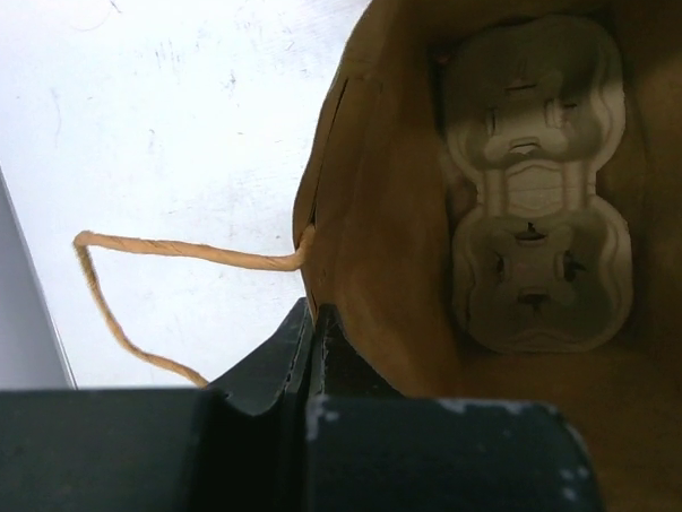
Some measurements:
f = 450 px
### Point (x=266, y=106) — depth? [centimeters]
39.4 centimeters

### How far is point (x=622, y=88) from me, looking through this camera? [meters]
0.268 meters

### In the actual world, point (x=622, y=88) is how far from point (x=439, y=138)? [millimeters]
111 millimeters

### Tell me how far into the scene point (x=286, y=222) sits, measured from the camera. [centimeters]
41.3 centimeters

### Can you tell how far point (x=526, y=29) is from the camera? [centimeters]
28.1 centimeters

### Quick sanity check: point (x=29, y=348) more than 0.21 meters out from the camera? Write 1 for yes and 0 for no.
1

